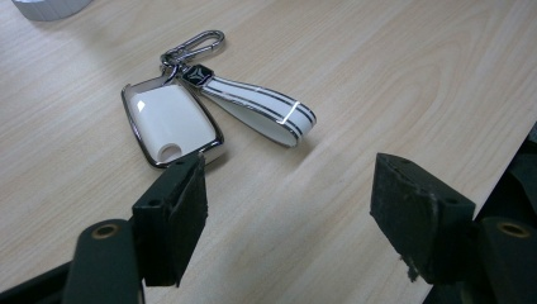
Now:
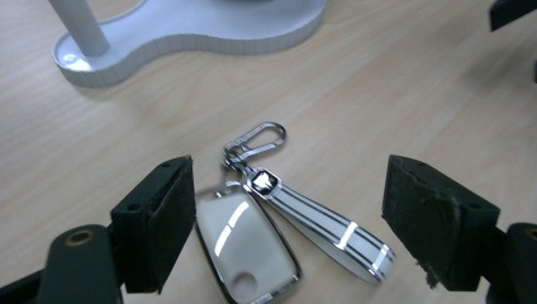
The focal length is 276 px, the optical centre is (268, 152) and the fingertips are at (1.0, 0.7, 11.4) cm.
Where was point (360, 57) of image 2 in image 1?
out of view
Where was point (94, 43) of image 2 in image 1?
out of view
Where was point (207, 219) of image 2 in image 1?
[139, 105]
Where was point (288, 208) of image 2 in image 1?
[217, 91]
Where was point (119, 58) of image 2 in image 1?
out of view
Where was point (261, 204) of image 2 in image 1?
[192, 91]
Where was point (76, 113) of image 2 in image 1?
[32, 42]
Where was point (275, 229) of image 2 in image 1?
[203, 109]
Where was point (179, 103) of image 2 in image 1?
[127, 25]
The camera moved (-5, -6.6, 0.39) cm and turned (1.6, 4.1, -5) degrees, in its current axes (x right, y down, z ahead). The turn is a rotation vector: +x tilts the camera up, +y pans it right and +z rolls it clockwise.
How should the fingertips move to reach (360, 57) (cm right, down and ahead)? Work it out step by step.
Match in image 1: out of view, so can't triangulate
Depth by eye ≈ 24.4 cm
Right of the camera = (x - centre x) · depth / focal length = (360 - 268) · 24.4 / 276 = 8.1 cm
Down from the camera = (y - centre y) · depth / focal length = (57 - 152) · 24.4 / 276 = -8.4 cm
Offset = (right, down, depth) - fingertips = (8.1, -8.4, 24.4) - (1.0, 0.7, 11.4) = (7.1, -9.1, 13.0) cm
Between the fingers? no
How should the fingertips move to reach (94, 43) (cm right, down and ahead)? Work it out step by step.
Match in image 1: out of view, so can't triangulate
Depth by eye ≈ 19.7 cm
Right of the camera ≈ -12.6 cm
Down from the camera ≈ -7.8 cm
Offset = (right, down, depth) - fingertips = (-12.6, -7.8, 19.7) - (1.0, 0.7, 11.4) = (-13.6, -8.5, 8.3) cm
Between the fingers? no
